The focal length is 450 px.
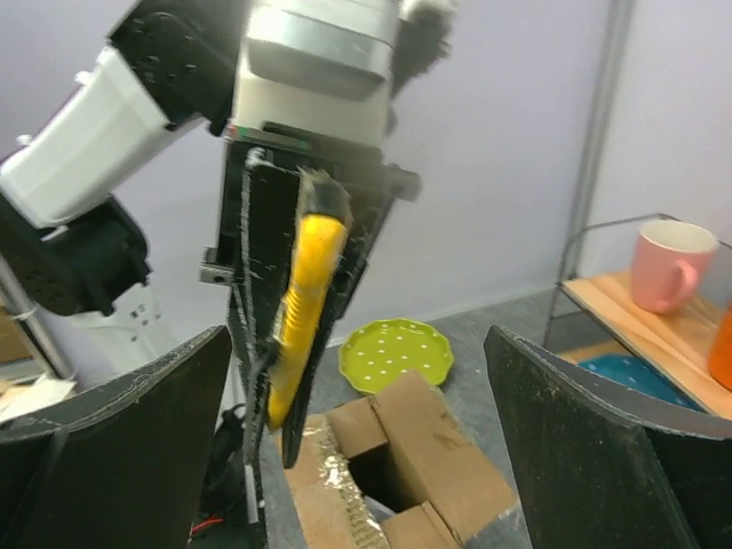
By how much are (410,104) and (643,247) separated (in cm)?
40.1

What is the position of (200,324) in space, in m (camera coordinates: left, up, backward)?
(0.298, -0.089, -0.816)

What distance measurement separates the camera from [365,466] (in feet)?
1.373

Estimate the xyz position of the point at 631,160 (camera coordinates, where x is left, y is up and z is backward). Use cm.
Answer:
(-47.7, 20.5, -78.8)

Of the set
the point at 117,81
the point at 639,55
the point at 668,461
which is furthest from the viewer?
the point at 639,55

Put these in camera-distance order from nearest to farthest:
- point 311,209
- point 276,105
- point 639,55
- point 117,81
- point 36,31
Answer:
point 311,209 < point 276,105 < point 117,81 < point 36,31 < point 639,55

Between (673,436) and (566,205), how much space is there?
0.946 metres

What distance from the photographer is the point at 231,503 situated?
0.570 meters

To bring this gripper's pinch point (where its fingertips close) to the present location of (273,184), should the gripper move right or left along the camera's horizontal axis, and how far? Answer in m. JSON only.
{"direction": "left", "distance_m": 0.030}

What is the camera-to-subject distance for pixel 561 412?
0.094 metres

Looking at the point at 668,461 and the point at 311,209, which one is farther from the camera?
the point at 311,209

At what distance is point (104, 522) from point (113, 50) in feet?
0.855

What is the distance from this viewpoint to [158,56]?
24.0 cm

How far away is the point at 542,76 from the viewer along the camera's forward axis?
75.8 cm

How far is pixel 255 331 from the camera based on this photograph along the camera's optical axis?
182mm

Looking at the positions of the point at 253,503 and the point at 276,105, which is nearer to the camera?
the point at 276,105

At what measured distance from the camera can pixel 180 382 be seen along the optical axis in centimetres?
10.8

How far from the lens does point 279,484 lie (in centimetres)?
60.9

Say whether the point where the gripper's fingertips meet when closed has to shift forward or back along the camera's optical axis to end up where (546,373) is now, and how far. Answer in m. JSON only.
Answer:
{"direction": "back", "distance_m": 0.047}

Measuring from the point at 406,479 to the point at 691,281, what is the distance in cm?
39.8

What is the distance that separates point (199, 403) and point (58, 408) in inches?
1.56

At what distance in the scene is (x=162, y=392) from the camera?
9.8 cm

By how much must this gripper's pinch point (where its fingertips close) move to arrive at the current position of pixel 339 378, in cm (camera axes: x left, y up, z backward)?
(4.1, -15.5, -62.0)

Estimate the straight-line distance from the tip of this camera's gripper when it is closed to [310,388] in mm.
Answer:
46

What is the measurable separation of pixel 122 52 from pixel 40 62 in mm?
429

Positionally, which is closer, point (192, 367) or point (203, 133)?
point (192, 367)

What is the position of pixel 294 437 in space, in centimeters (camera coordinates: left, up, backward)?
(2.9, -6.7, -18.5)
